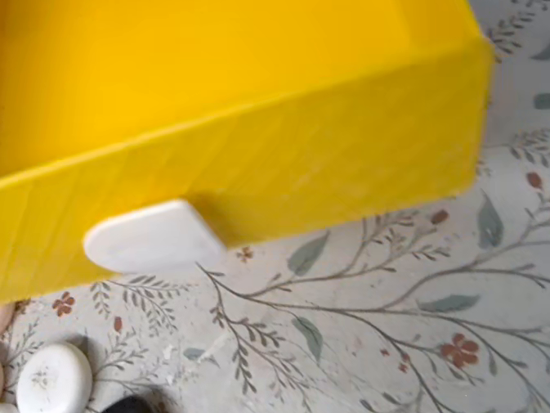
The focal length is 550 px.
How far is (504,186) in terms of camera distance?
33.1cm

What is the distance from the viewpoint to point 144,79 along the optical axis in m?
0.223

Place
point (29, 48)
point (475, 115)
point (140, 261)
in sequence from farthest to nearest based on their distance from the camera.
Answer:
point (29, 48), point (140, 261), point (475, 115)

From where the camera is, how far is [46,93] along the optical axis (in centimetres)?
23.5

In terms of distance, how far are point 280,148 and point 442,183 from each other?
0.171 ft

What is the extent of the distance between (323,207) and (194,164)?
45 millimetres

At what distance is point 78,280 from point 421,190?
0.385 ft

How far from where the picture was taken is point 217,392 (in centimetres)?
31.9

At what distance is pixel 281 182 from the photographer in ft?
0.503

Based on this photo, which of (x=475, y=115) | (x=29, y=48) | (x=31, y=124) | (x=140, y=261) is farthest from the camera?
(x=29, y=48)

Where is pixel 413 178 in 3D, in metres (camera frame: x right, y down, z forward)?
(0.036, -0.008, 0.161)

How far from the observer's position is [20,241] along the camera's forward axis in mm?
160

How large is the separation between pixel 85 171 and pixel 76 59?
124 millimetres

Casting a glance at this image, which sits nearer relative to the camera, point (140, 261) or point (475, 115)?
point (475, 115)

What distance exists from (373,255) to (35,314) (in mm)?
233

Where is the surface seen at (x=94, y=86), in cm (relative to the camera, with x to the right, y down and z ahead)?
(-8.0, -4.9, 22.9)

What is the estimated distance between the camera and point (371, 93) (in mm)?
127

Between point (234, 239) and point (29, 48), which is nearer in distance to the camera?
point (234, 239)

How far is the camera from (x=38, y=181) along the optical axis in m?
0.136

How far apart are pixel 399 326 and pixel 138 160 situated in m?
0.212

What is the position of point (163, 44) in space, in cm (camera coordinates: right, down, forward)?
(-4.9, -6.5, 22.7)

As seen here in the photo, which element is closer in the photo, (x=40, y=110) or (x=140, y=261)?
(x=140, y=261)

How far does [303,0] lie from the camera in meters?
0.218
